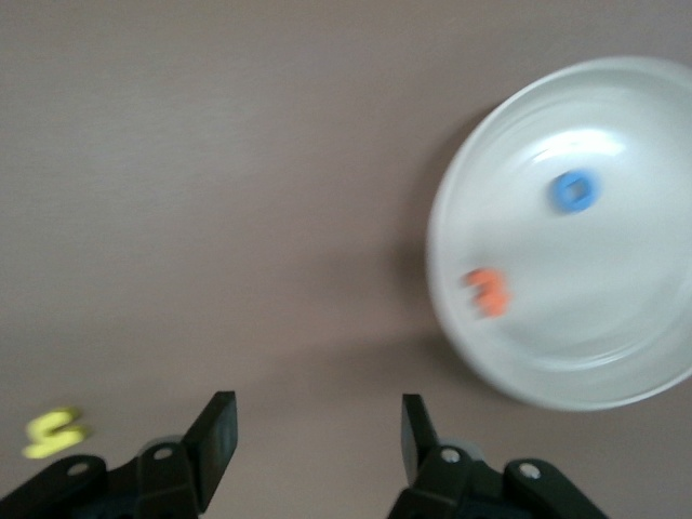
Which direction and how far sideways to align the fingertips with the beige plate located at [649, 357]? Right: 20.1 cm
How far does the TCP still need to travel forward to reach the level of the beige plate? 9.5 cm
